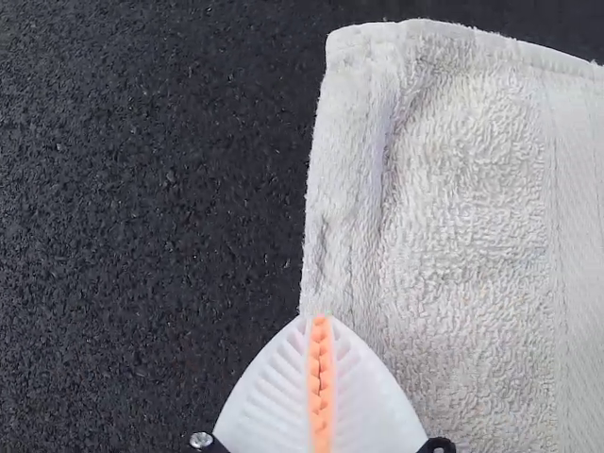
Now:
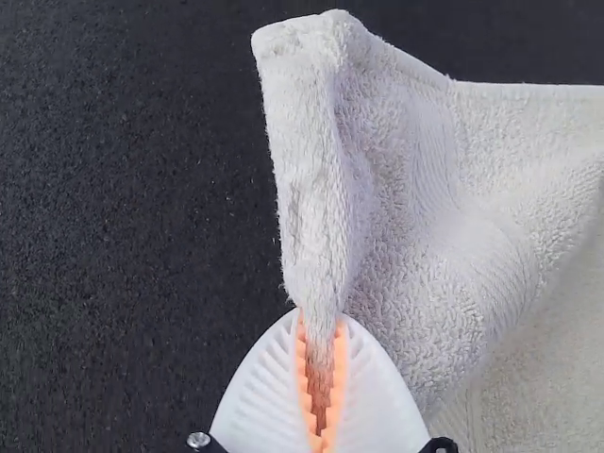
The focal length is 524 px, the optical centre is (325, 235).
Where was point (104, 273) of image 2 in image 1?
[141, 423]
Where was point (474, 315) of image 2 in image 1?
out of view
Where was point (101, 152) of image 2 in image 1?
[134, 235]
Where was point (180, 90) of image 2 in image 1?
[259, 144]
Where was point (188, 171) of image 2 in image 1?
[270, 282]
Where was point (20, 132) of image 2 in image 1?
[16, 185]
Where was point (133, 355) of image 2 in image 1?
out of view
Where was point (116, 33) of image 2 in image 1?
[161, 43]
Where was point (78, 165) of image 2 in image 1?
[99, 252]
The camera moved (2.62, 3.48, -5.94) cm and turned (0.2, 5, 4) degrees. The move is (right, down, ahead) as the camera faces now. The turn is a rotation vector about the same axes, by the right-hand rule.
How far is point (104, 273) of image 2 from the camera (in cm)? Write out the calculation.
Same point in image 1: (141, 423)
Lens distortion: too large to triangulate
Estimated depth ≈ 16.3 cm
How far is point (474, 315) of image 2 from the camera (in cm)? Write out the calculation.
Same point in image 1: out of view, so can't triangulate
Estimated depth ≈ 13.8 cm
